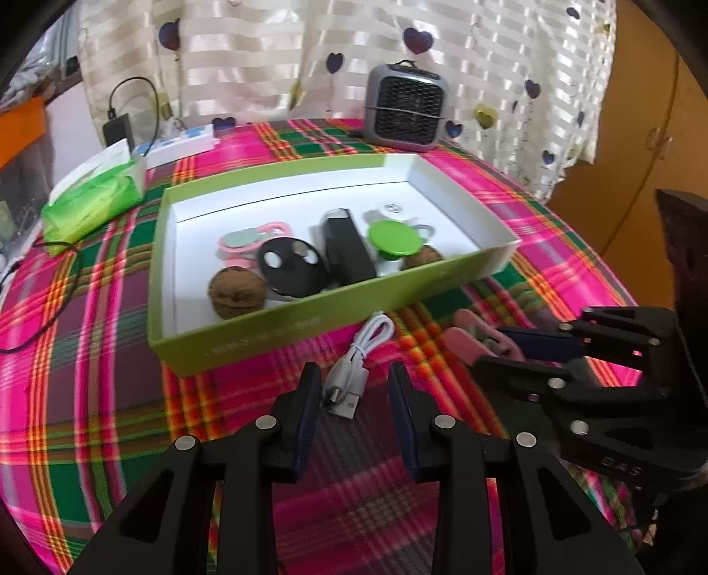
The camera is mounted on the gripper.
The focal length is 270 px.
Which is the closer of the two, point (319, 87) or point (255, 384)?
Point (255, 384)
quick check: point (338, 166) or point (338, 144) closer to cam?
Point (338, 166)
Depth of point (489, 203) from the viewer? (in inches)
11.4 inches
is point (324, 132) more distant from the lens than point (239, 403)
Yes
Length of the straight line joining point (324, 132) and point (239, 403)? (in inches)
16.6 inches
